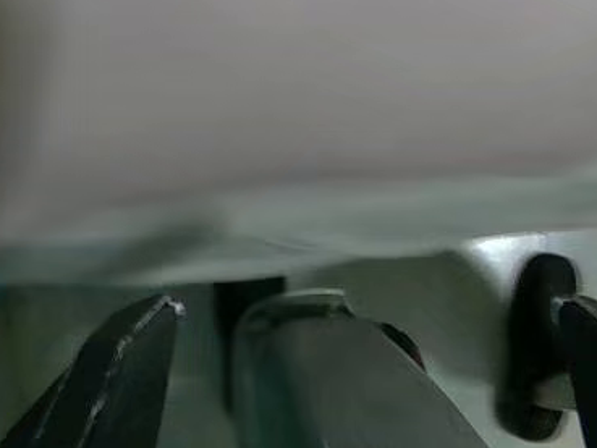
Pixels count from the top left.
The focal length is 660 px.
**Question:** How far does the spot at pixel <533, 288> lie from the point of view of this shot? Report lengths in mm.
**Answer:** 643

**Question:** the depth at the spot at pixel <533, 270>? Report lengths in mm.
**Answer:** 647

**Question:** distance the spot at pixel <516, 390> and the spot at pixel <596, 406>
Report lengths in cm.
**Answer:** 60.2

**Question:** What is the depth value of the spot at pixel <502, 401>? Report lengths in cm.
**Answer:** 65.8

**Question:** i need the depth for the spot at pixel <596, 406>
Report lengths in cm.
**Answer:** 9.9

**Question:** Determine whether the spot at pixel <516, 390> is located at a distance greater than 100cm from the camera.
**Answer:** no

